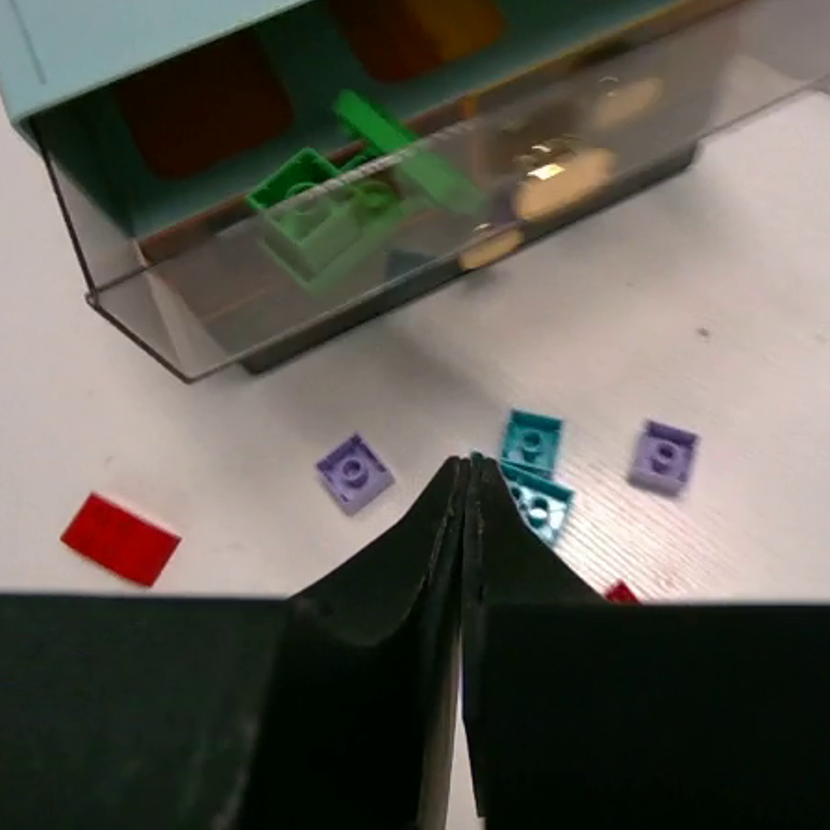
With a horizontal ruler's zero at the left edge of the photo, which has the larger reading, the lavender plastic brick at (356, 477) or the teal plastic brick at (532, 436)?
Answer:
the teal plastic brick
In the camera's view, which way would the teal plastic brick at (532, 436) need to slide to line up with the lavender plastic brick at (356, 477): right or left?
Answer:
left
